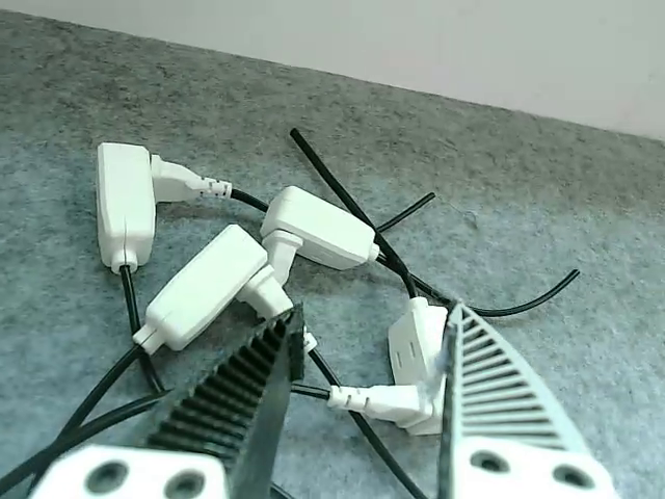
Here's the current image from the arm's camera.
At what distance from the camera does the spot at pixel (45,126) appear? It's about 278 mm away.
Can you tell if the spot at pixel (346,149) is more than 700 mm away from the camera? (yes/no) No.
Find the distance between the spot at pixel (310,472) and the camera. Depth: 192 mm.
Give the depth of the loose plug at (378,400) relative to the camera. Maybe 196 mm.
Need to know if the spot at pixel (301,416) is further from the camera than the spot at pixel (473,159). (yes/no) No.
The spot at pixel (312,418): less than 100 mm from camera? (yes/no) No.
Give me the range from the camera to the spot at pixel (281,174). Depth: 307 mm.
Estimate how far the spot at pixel (45,126) lies from the loose plug at (378,400) in the physical scene. roughly 248 mm
